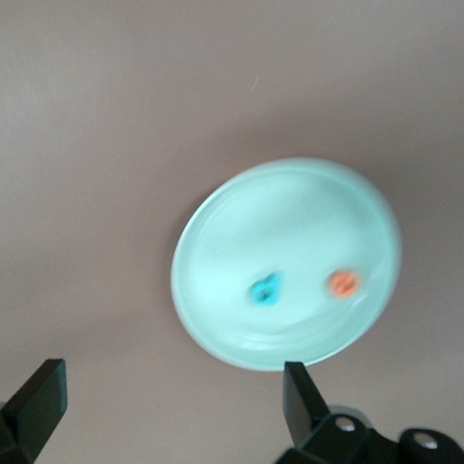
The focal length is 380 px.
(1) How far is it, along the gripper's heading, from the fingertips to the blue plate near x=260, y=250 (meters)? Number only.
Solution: 0.185
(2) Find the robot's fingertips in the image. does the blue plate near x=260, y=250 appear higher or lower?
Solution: higher
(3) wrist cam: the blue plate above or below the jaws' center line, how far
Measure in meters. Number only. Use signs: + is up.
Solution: 0.023
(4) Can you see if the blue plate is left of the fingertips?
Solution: no
